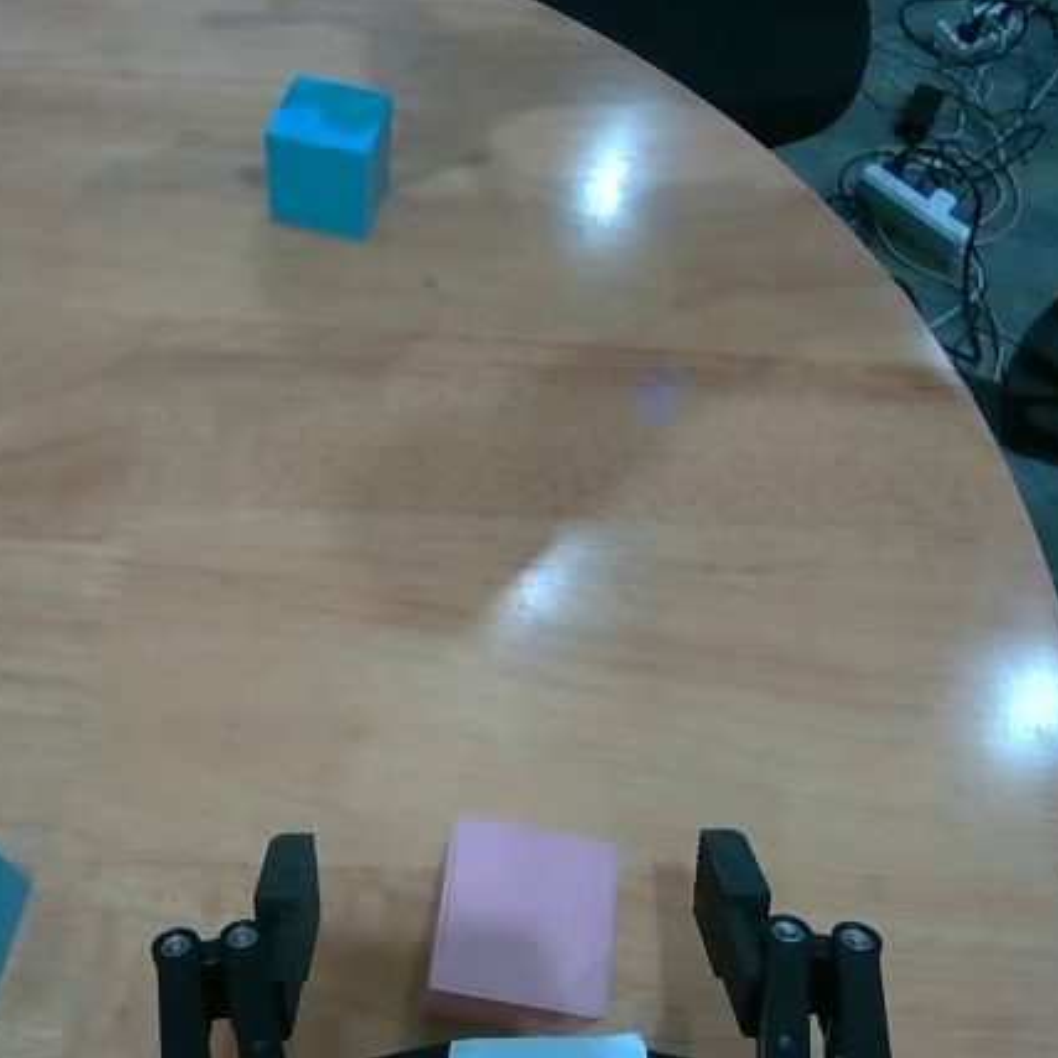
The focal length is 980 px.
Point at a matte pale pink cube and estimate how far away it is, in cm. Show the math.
Position in the image: (526, 920)
Edge pixels: (515, 1020), (536, 828)
Size in pixels = √((536 − 515)² + (1020 − 828)²) = 193 px
Real size ≈ 3.2 cm
Distance from the camera = focal length × real size / size in pixels = 980 × 3.2 / 193 = 16.2 cm
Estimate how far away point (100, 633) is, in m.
0.220
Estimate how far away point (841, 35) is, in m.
0.983
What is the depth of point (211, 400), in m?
0.257
